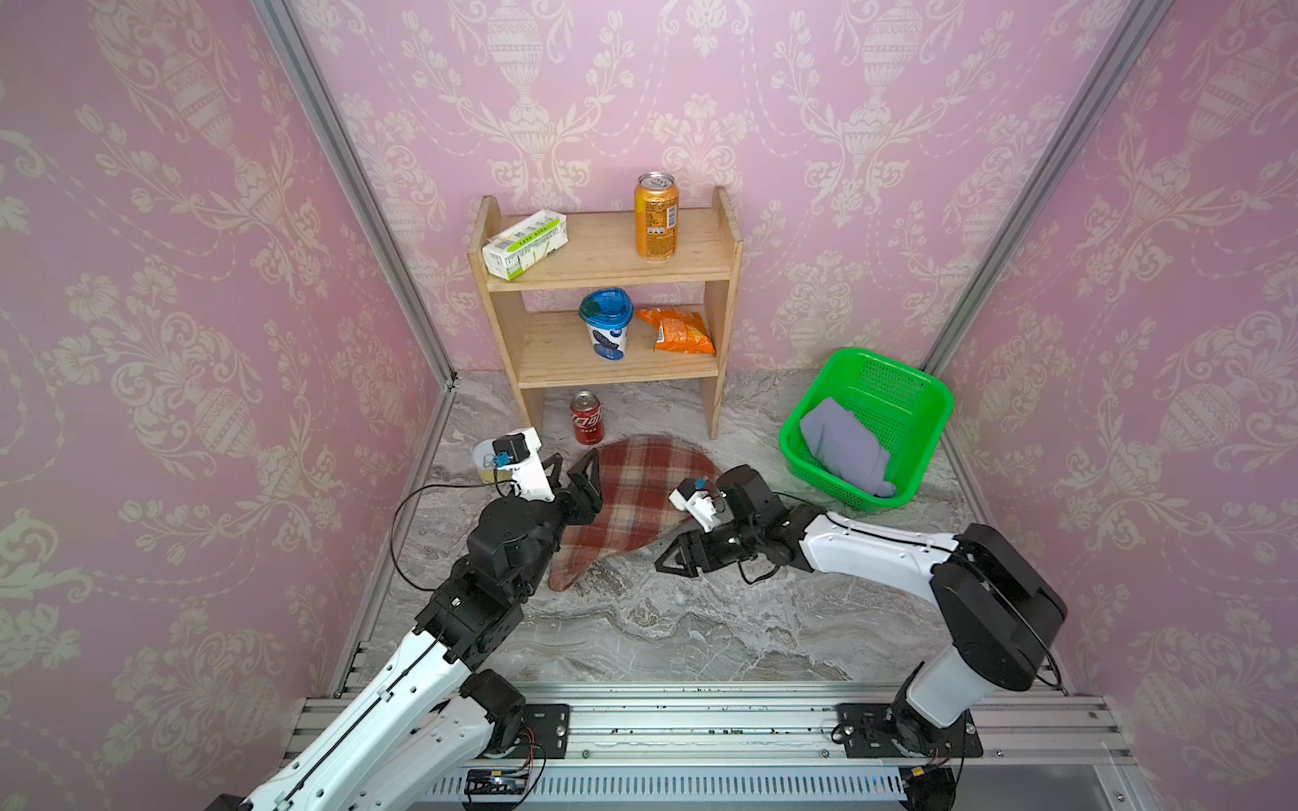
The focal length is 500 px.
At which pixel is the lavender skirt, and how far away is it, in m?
(844, 445), 0.996 m
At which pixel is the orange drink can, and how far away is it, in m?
(658, 216), 0.724 m
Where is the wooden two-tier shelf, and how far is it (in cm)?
(541, 351), 97.3 cm
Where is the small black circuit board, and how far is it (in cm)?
(478, 782), 74.3 cm
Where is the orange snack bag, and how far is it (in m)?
(678, 331), 0.918 m
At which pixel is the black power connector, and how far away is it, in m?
(925, 787), 0.742 m
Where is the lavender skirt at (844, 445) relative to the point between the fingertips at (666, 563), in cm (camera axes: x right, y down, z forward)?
35.6, -18.5, 17.1
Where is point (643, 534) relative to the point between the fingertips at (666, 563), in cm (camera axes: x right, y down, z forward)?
-4.0, -2.5, 9.7
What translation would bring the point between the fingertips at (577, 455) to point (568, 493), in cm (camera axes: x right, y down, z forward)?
0.8, 3.8, -10.9
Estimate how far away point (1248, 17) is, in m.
0.589
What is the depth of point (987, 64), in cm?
75.5
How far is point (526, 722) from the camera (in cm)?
76.0
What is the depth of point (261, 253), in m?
0.700
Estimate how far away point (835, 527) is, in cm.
61.2
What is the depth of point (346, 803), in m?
0.437
